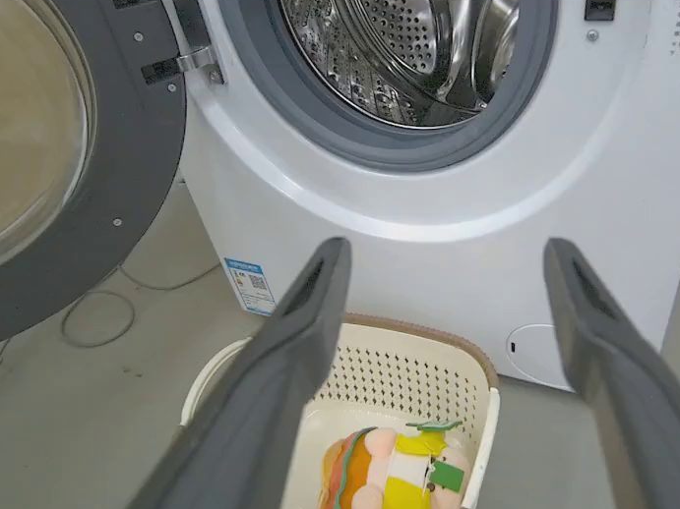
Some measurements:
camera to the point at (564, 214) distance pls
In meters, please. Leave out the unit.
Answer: 0.424
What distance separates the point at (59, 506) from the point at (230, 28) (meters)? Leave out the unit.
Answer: 0.605
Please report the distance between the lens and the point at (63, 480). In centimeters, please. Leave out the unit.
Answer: 70.1
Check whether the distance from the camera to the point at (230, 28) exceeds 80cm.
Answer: no
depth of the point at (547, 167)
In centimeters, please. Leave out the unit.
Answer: 42.2
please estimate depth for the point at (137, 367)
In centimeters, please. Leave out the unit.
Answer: 83.9
